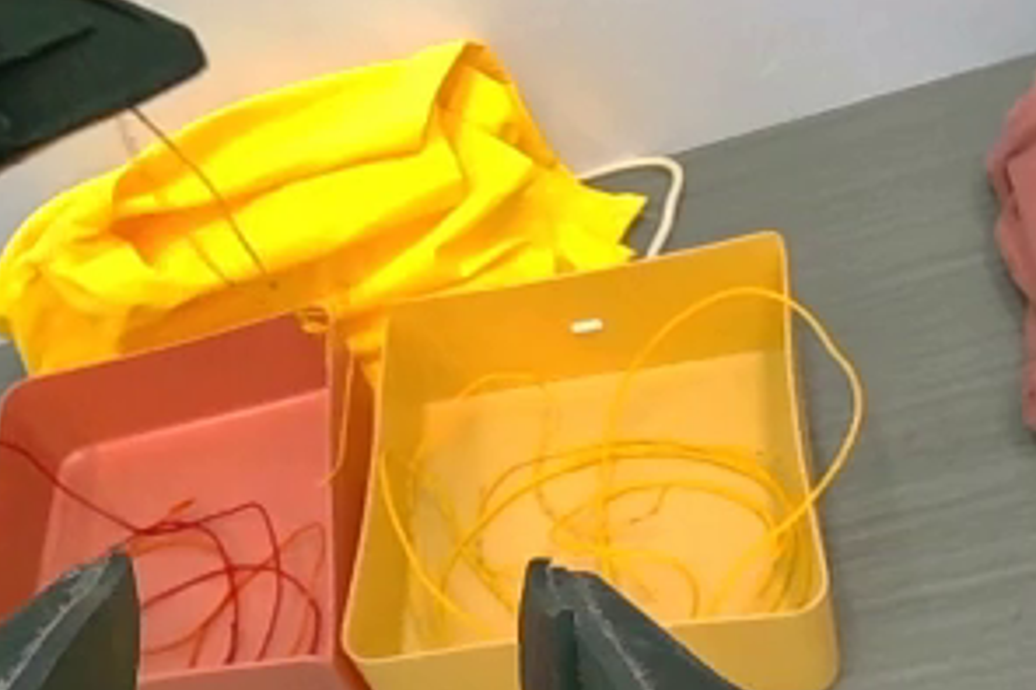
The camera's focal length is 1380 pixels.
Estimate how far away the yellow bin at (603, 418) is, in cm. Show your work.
True span ≈ 19.0 cm
Edges: (366, 521), (807, 462)
Span in the image = √((807 − 366)² + (521 − 462)²) = 445 px
Distance from the camera = focal length × true span / span in the image = 1380 × 19.0 / 445 = 58.9 cm
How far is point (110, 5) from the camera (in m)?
0.377
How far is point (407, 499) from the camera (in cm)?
63.2
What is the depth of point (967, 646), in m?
0.504
